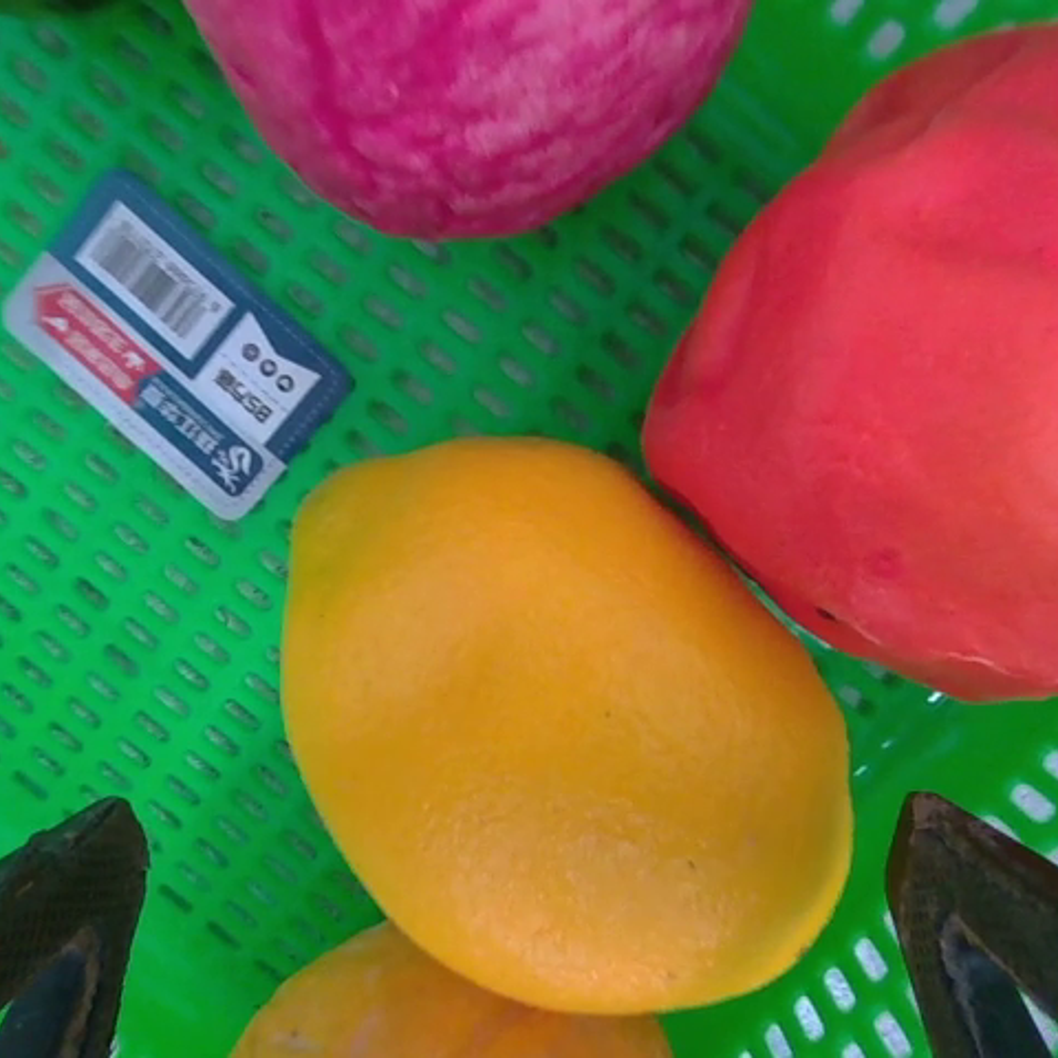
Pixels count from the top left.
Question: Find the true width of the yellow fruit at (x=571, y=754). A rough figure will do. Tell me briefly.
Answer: It's about 7 cm across.

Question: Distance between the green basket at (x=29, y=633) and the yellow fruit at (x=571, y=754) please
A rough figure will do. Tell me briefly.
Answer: My estimate is 12 cm.

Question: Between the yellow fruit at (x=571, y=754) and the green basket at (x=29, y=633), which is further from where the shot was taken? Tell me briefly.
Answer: That would be the green basket.

